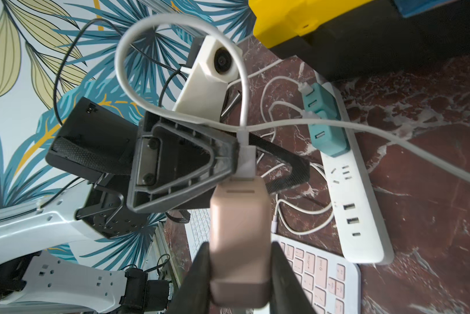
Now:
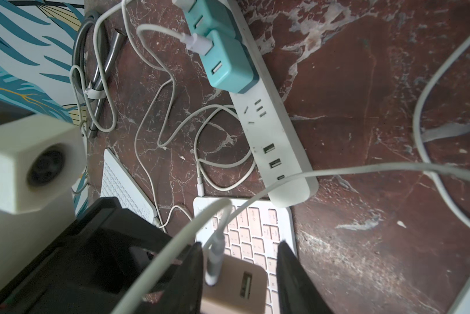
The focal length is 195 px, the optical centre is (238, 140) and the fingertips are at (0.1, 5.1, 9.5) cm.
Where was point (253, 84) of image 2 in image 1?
[344, 152]
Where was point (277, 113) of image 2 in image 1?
[362, 180]
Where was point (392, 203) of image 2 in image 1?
out of view
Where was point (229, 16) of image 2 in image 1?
[334, 102]
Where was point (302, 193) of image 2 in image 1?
[376, 253]
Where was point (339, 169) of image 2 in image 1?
[419, 247]
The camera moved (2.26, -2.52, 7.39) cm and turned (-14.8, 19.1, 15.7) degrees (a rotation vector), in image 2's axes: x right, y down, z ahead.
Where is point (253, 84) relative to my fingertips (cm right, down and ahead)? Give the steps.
Same point in image 1: (344, 152)
Lens distortion: small
Without the rotation = (344, 152) rotated by (14.8, -19.1, -15.7) degrees = (266, 84)
Parallax in x = 266 - 253 = 13 px
Pixels from centre = 266 - 238 = 28 px
Depth = (focal length * move right - pixels from centre * move ahead) / parallax = (195 * 2.26 - 28 * 7.39) / 13 = (440.7 - 206.92) / 13 = 233.78 / 13 = 18.0 cm
Right of the camera ~ 1.4 cm
Down from the camera ~ -4.8 cm
Offset = (right, down, depth) - fingertips = (1.4, -4.8, 18.0) - (0.1, 5.1, 9.5) = (1.3, -9.9, 8.5) cm
Would the fingertips close on that exact spot? no
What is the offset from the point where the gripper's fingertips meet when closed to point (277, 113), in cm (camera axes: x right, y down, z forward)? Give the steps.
Same point in image 1: (362, 180)
Lens distortion: small
Without the rotation = (362, 180) rotated by (14.8, -19.1, -15.7) degrees = (283, 105)
Parallax in y = 105 - 113 = -8 px, too small to triangulate
Estimated depth ~ 17.9 cm
Right of the camera ~ 3.6 cm
Down from the camera ~ -2.3 cm
Offset = (right, down, depth) - fingertips = (3.6, -2.3, 17.9) - (0.1, 5.1, 9.5) = (3.5, -7.4, 8.4) cm
Would the fingertips close on that exact spot? no
